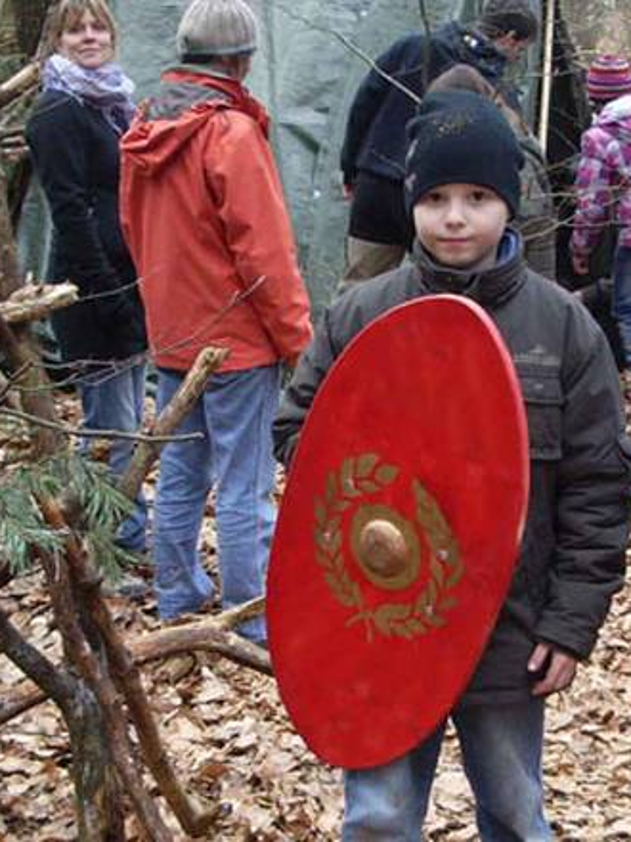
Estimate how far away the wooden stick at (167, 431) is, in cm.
410.9
